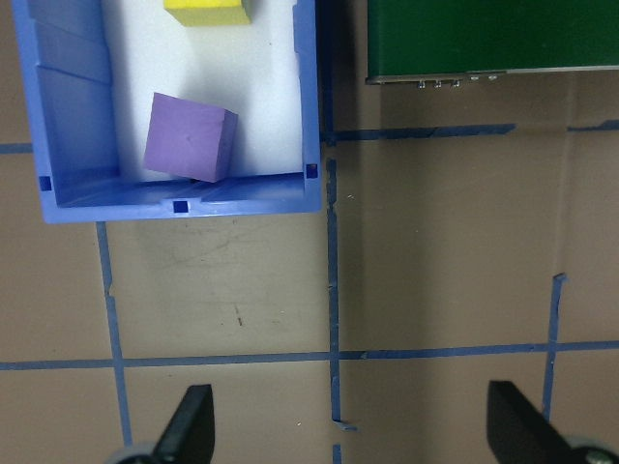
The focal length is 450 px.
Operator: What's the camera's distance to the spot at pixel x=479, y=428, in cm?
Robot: 51.6 cm.
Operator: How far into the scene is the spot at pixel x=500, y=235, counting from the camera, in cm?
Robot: 46.5 cm.
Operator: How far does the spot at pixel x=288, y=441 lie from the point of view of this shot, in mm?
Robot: 523 mm.
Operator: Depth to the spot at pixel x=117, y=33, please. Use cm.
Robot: 39.3 cm.
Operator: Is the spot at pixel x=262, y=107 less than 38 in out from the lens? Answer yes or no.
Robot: Yes.
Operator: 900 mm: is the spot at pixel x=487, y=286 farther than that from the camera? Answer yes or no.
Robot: No.
